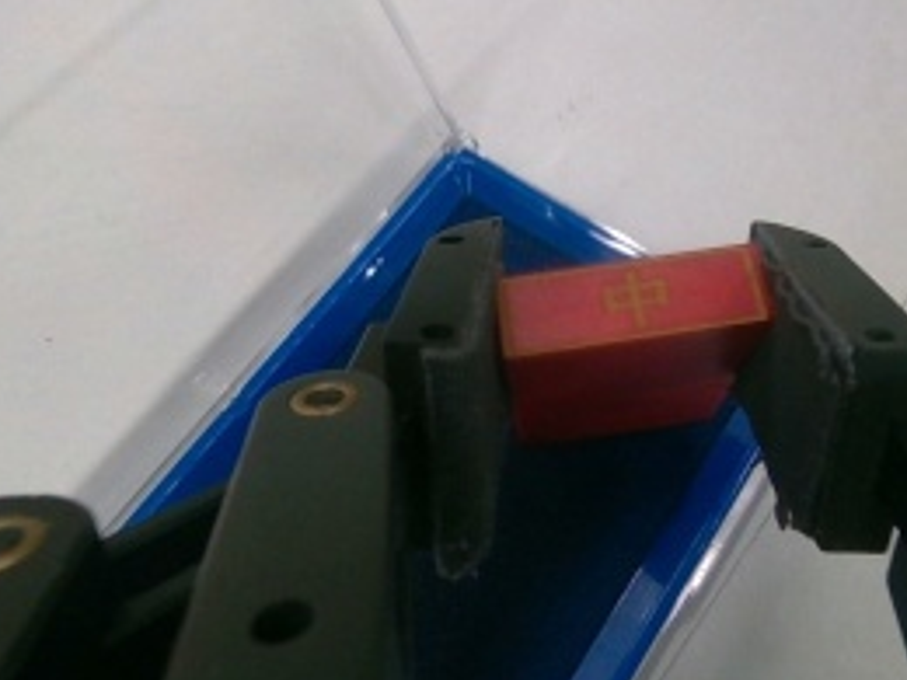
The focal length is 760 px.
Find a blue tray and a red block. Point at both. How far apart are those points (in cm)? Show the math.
Blue tray: pixel (531, 632), depth ≈ 12.1 cm
Red block: pixel (629, 336), depth ≈ 9.8 cm
Offset in the image plane ≈ 4.9 cm
Depth offset = 12.1 − 9.8 = 2.3 cm
Straight-line distance = √(offset in the image plane² + depth offset²) = √(4.9² + 2.3²) = 5.4 cm
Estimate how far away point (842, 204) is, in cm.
16.9
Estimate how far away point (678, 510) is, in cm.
12.8
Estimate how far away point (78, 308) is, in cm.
15.6
